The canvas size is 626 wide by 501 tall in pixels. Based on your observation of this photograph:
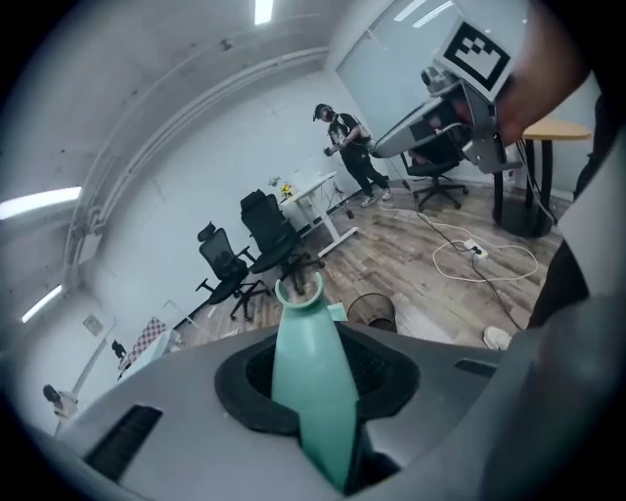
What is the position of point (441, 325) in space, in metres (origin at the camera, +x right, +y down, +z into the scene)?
(0.686, 0.403, 0.593)

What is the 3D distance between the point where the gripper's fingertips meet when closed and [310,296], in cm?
130.0

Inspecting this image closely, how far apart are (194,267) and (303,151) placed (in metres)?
3.03

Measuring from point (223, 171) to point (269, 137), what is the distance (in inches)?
37.99

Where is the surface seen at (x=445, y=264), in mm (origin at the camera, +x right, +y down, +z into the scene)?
(923, 101, 830)

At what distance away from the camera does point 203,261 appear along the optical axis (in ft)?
8.17

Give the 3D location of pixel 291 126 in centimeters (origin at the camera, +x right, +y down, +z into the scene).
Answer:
(-37.0, -213.5, 210.0)

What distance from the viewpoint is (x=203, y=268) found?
99.43 inches

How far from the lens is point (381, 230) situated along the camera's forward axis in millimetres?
1548

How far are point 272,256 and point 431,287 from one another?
4.317 ft

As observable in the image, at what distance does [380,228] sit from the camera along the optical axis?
159.7 cm

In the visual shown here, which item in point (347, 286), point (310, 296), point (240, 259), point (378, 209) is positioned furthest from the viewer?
point (378, 209)

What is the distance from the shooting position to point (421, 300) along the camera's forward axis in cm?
76.6

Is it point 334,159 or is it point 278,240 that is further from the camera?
point 334,159

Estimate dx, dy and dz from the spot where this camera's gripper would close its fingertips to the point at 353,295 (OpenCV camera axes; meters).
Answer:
(0.303, 0.294, 0.986)

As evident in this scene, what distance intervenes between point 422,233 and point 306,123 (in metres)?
2.54

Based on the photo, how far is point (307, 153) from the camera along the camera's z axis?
7.654 ft

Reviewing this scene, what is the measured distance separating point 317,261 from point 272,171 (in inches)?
70.73

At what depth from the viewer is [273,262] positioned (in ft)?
4.27

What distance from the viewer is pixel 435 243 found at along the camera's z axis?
39.68 inches

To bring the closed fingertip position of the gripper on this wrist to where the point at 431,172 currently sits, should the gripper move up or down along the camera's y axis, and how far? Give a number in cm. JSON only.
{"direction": "up", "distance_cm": 80.6}

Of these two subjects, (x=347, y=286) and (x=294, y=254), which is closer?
(x=347, y=286)

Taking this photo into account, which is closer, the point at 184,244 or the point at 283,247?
the point at 283,247

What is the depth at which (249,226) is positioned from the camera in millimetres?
1725

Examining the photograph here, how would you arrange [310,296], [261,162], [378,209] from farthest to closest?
[261,162]
[378,209]
[310,296]

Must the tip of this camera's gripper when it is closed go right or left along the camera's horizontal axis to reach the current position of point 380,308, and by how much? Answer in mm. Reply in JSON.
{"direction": "right", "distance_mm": 402}

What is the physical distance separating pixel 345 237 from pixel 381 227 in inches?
17.15
